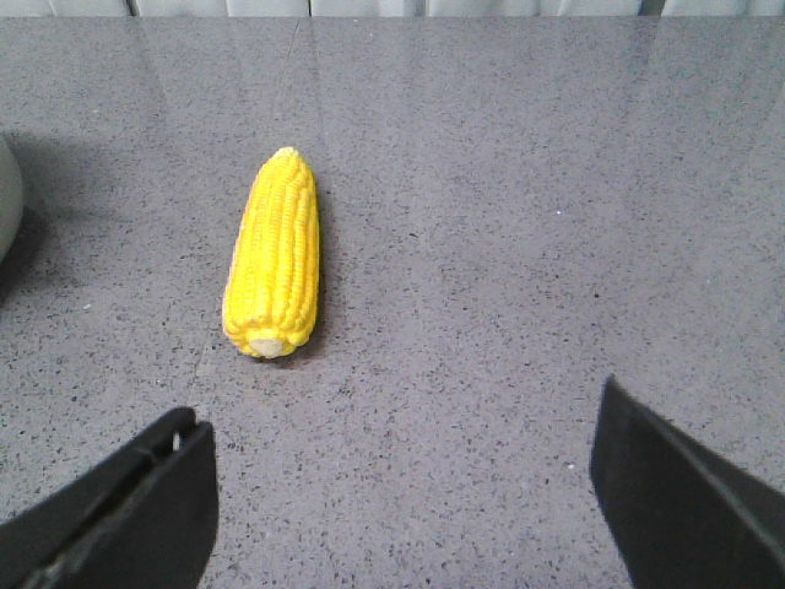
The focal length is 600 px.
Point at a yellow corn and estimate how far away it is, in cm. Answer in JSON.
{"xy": [271, 293], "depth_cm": 32.2}
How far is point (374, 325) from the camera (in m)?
0.363
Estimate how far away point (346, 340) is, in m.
0.355
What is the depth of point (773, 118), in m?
0.517
